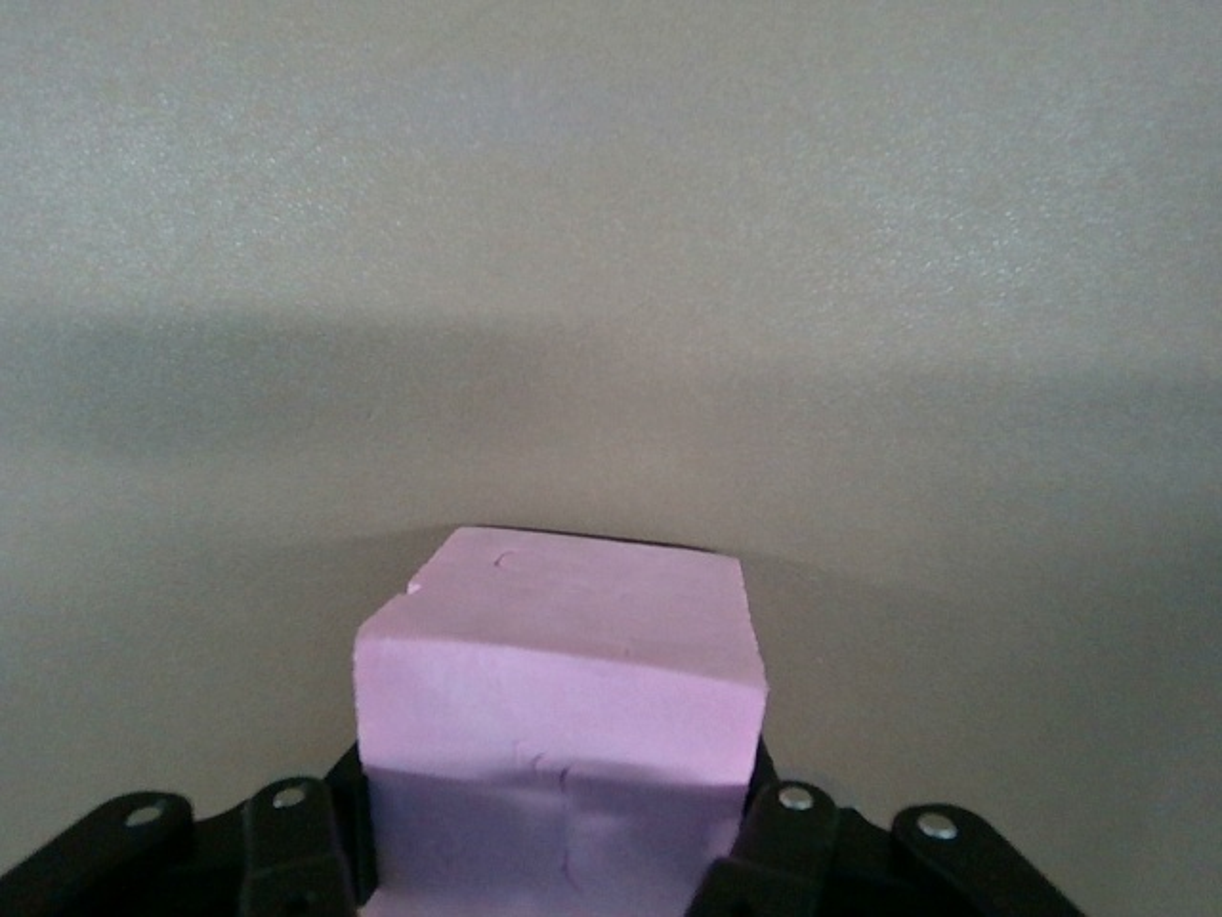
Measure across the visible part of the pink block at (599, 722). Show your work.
Actual span ≈ 6.3 cm
Endpoints: (359, 722), (760, 722)
Apparent span = 760 - 359 = 401 px
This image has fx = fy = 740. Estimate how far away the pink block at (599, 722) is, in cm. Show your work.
Depth = focal length · actual span / apparent span = 740 · 6.3 / 401 = 11.6 cm
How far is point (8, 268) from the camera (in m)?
0.160
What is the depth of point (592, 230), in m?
0.155
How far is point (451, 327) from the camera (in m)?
0.160
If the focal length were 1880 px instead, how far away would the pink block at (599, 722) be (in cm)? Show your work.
Depth = focal length · actual span / apparent span = 1880 · 6.3 / 401 = 29.5 cm
